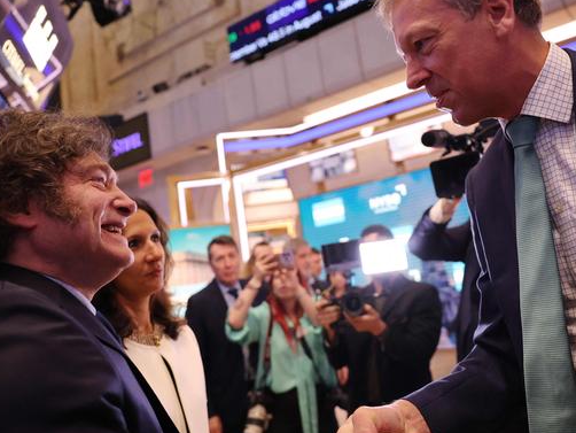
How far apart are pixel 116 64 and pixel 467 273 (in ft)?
28.9

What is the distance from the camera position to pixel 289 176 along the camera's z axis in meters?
6.18

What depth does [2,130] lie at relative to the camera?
1.35 meters

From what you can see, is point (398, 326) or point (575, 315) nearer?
point (575, 315)

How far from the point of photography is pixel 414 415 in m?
1.36

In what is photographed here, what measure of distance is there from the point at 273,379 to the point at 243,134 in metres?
2.02

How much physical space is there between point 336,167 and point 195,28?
4374 mm

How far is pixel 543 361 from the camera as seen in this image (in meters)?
1.19

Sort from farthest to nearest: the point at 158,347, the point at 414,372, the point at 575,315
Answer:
the point at 414,372
the point at 158,347
the point at 575,315

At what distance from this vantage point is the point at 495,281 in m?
1.30

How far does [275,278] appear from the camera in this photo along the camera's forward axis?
11.5 ft

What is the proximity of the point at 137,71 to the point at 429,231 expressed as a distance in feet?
26.2

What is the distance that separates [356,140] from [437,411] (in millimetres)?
2447

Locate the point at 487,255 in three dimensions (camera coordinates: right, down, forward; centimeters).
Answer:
(45, 9, 134)

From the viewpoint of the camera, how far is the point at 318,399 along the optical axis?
3.40 m

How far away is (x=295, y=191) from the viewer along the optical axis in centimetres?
618

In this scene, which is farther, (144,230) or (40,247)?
(144,230)

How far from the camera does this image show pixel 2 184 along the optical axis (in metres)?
1.28

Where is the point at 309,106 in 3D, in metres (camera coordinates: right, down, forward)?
(0.25, -1.32, 6.99)

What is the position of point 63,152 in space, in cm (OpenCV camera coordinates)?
(-51, -15, 133)

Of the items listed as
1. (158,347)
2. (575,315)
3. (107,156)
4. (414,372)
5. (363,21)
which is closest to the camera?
(575,315)

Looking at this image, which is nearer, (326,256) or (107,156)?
(107,156)

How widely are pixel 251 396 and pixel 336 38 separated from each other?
4517mm
